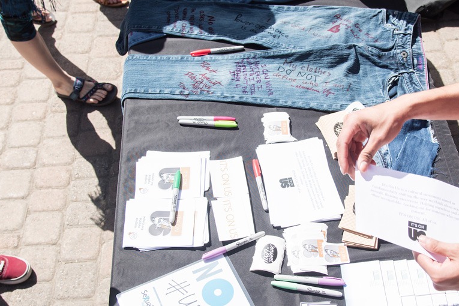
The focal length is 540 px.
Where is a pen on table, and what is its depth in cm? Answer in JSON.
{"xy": [306, 288], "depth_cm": 105.4}
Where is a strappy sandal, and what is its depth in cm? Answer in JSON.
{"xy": [89, 93], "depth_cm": 201.5}
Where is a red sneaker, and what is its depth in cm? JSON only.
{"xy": [2, 269], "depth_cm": 159.6}
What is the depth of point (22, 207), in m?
1.806
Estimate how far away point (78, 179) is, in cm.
186.8
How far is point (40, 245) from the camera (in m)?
1.728
